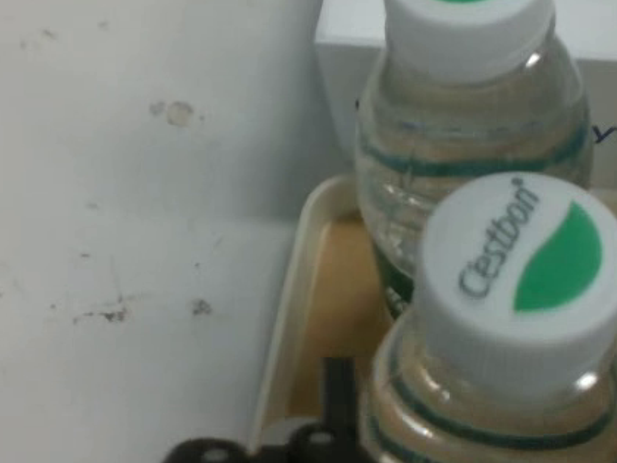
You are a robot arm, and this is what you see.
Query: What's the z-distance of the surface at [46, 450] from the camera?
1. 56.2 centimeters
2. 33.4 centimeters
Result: 2
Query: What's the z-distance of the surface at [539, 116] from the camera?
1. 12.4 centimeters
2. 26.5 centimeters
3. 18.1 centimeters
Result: 3
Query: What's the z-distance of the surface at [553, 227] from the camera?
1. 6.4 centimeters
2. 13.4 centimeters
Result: 2
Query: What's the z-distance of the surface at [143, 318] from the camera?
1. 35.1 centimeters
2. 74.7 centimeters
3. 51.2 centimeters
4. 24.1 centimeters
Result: 1
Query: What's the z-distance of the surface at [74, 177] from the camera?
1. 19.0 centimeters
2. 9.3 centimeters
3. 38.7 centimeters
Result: 3
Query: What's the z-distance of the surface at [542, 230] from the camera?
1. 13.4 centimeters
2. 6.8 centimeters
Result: 1
